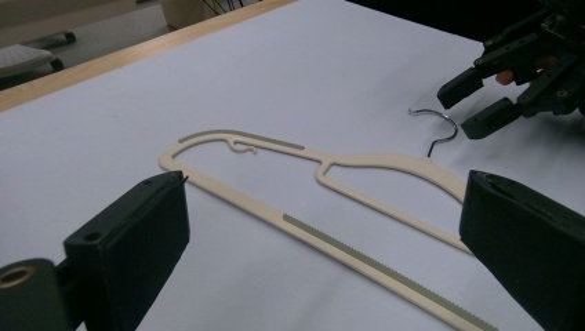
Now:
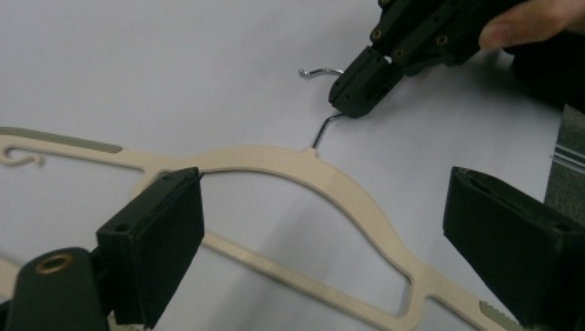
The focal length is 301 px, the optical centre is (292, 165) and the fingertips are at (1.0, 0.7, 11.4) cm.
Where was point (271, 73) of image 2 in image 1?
[389, 110]
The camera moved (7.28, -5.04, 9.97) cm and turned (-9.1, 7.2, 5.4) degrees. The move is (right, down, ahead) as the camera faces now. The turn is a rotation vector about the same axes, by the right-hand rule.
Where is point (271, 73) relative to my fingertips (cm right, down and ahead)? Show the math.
Match in image 1: (389, 110)
Lens distortion: small
Without the rotation = (389, 110) rotated by (9.1, -7.2, -5.4) degrees = (344, 54)
Shift in x = 344 − 271 = 73 px
Pixels from centre = 344 − 292 = 52 px
Depth = (focal length × move right − pixels from centre × move ahead) ÷ shift = (301 × 7.28 − 52 × 9.97) ÷ 73 = (2191.28 − 518.44) ÷ 73 = 1672.84 ÷ 73 = 22.9 cm
Right of the camera = (x − centre x) × depth ÷ focal length = (271 − 292) × 22.9 ÷ 301 = -1.6 cm
Down from the camera = (y − centre y) × depth ÷ focal length = (73 − 165) × 22.9 ÷ 301 = -7.0 cm
From the fingertips = (right, down, depth) − fingertips = (-1.6, -7.0, 22.9) − (1.0, 0.7, 11.4) = (-2.6, -7.7, 11.5) cm
If I closed now, would that point be between the fingertips? no
